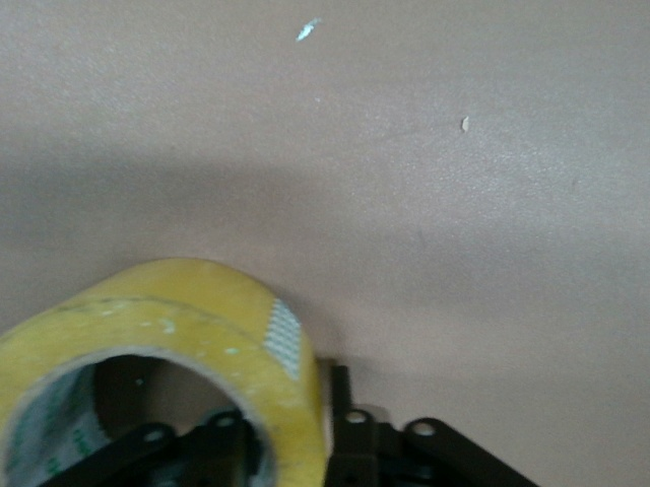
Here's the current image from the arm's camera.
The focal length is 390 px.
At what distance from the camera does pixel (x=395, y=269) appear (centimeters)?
15.0 cm from the camera.

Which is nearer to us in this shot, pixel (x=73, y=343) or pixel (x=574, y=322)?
Looks like pixel (x=73, y=343).

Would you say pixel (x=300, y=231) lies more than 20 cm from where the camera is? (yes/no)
no

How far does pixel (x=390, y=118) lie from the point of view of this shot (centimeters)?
Looks like 14.0 cm.

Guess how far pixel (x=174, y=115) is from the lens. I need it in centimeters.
Depth: 13.7 cm.

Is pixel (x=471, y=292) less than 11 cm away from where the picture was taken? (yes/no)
no

